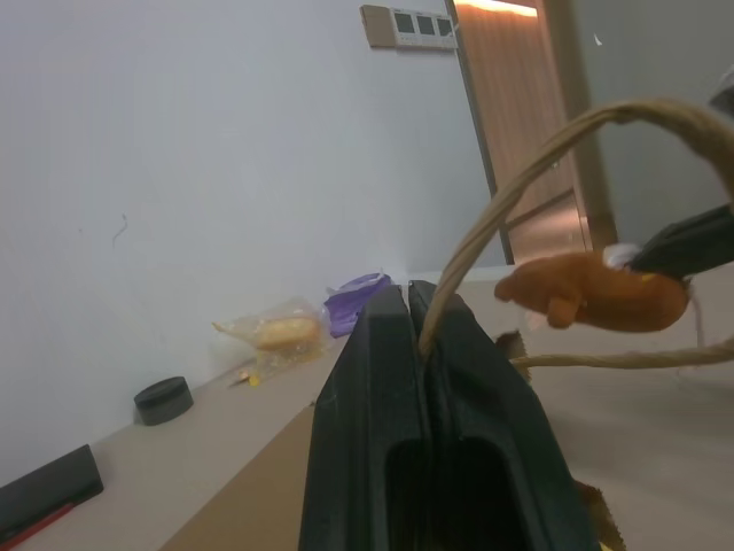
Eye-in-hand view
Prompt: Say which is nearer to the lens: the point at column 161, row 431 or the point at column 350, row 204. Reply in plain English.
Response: The point at column 161, row 431, by the look of it.

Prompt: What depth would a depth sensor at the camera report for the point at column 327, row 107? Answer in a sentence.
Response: The camera is 0.876 m from the point at column 327, row 107.

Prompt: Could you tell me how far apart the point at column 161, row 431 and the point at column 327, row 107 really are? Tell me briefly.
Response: Estimated: 0.640 m.

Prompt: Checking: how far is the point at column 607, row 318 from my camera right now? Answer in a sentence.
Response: The camera is 0.264 m from the point at column 607, row 318.

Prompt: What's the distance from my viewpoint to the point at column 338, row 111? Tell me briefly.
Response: Approximately 0.894 m.

